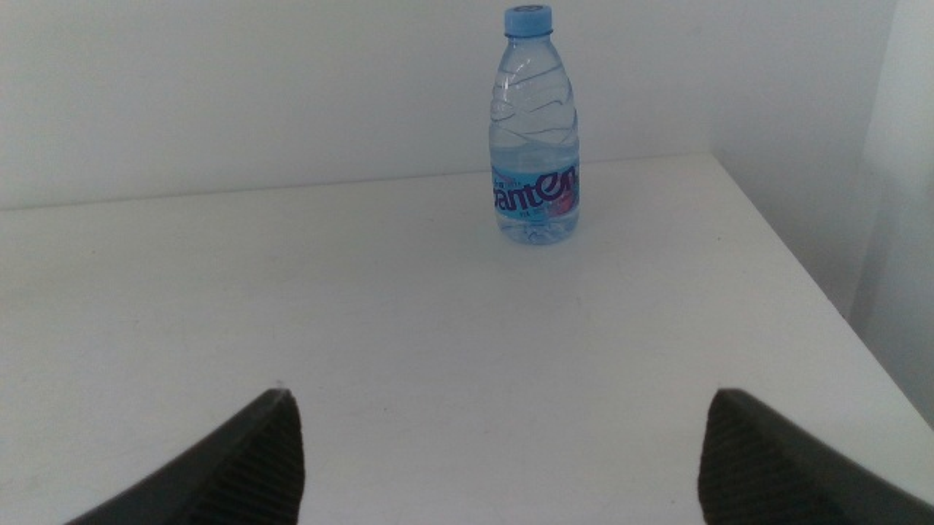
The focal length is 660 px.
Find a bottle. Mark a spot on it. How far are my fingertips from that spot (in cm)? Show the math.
Where the fingertips would meet: at (503, 437), depth: about 11.9 cm
Bottle: at (533, 114), depth: about 44.5 cm
Ahead = object depth - fingertip depth = 44.5 - 11.9 = 32.6 cm
Right of the fingertips: about 3.8 cm
Down from the fingertips: about -13.1 cm
Total distance = sqrt(ahead^2 + right^2 + down^2) = sqrt(32.6^2 + 3.8^2 + (-13.1)^2) = 35.3 cm
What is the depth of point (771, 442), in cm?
9.5
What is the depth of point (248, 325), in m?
0.44
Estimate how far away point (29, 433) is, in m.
0.37
